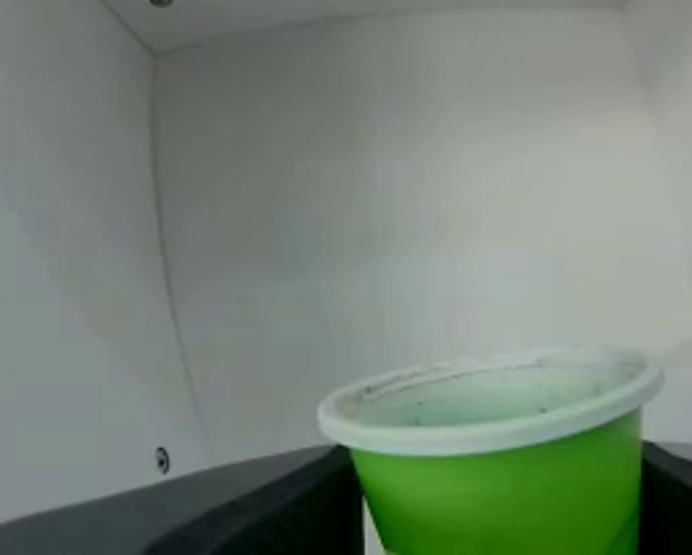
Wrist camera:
Q: From this vantage point, how far off is pixel <173, 258>? Write numbers in words.
A: twenty-nine centimetres
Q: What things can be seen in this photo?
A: A green cup with a white rim, black gripper parts, pale walls and a dark grey surface are in view.
Q: At what distance from the camera does pixel <309, 497> appear? Write numbers in words.
A: seven centimetres
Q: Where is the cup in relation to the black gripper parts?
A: Between them
Q: What distance separates pixel <347, 33> from the camera? Write numbers in words.
A: twenty-seven centimetres
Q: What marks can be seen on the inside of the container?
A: There are small dark specks and smudges on its pale inner surface.
Q: Depth check: which is nearer the camera, pixel <468, 309> or the green cup seen at <502, 534>?
A: the green cup seen at <502, 534>
